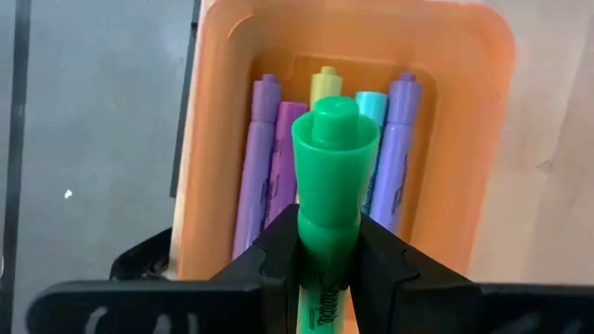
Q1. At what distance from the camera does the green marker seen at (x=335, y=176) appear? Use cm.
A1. It's 6.1 cm away.

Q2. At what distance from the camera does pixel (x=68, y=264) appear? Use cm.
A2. It's 126.4 cm away.

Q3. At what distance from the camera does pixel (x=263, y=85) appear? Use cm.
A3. It's 17.5 cm away.

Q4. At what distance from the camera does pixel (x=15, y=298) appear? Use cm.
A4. It's 133.6 cm away.

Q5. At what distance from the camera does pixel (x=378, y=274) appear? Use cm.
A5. It's 6.7 cm away.

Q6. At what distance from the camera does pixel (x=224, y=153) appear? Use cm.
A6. It's 16.4 cm away.

